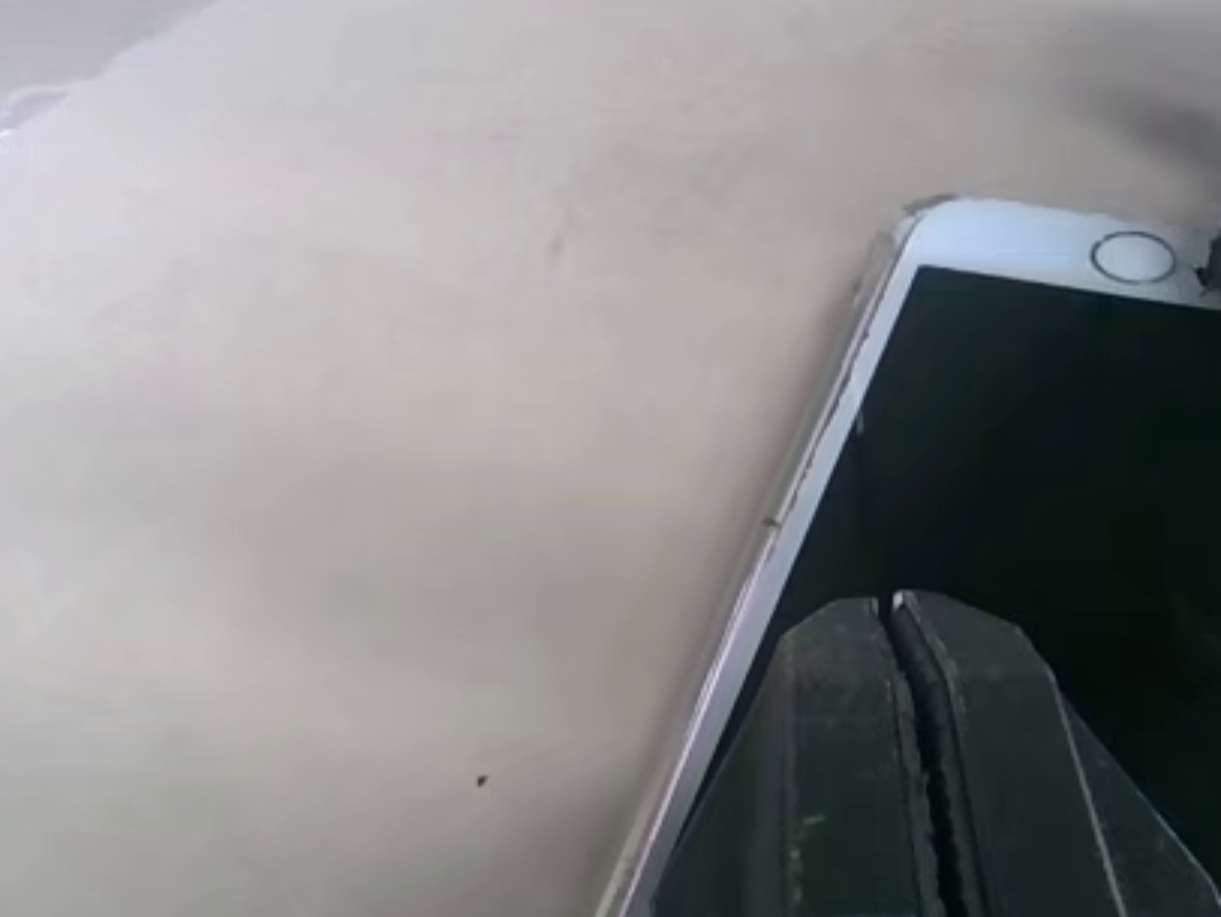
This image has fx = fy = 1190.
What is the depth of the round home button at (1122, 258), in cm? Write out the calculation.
Real size ≈ 1.1 cm
Endpoints: (1090, 258), (1174, 258)
Apparent size = 1174 - 1090 = 84 px
Depth = focal length * real size / apparent size = 1190 * 1.1 / 84 = 15.6 cm
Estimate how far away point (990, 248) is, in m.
0.155
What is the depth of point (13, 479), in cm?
12.8
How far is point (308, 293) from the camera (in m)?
0.149
